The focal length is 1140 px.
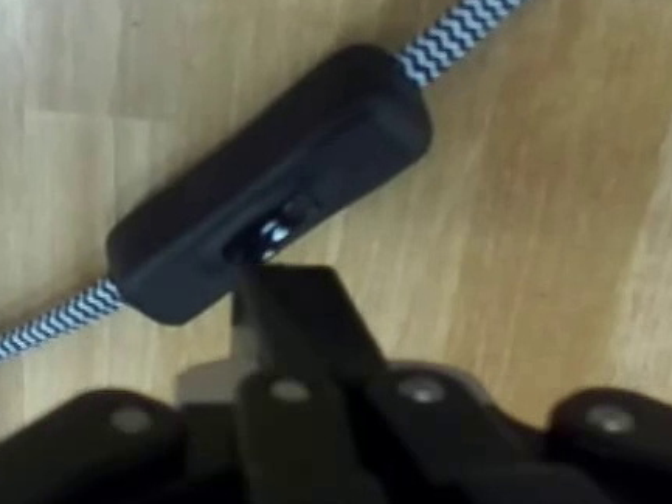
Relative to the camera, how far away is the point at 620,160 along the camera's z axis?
19.7 centimetres

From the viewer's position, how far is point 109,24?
185 millimetres

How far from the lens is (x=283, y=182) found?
0.183 metres

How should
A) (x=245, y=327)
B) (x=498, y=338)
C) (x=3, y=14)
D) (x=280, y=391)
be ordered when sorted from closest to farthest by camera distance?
(x=280, y=391)
(x=245, y=327)
(x=3, y=14)
(x=498, y=338)

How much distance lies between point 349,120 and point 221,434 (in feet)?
0.216

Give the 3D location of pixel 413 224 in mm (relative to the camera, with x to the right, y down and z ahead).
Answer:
(13, -5, 203)

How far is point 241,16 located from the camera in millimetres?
185

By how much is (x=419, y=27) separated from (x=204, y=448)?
87mm

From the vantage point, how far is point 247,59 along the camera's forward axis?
188 millimetres

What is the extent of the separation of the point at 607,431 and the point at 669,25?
3.24 inches

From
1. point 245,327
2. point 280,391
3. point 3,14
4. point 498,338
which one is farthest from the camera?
point 498,338

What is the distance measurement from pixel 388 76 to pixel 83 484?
94mm

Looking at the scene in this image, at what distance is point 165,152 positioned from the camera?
196mm

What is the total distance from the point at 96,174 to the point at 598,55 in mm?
84

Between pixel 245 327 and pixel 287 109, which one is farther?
pixel 287 109

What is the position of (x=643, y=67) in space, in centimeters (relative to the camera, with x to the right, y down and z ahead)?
(4.6, -2.9, 19.0)

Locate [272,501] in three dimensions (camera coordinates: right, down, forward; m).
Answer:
(-0.006, 0.022, 0.102)

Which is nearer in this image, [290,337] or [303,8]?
[290,337]

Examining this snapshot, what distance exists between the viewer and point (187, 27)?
185 mm

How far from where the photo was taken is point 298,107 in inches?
7.24

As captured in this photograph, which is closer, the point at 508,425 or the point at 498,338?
the point at 508,425

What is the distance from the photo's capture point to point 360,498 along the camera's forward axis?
4.09 inches
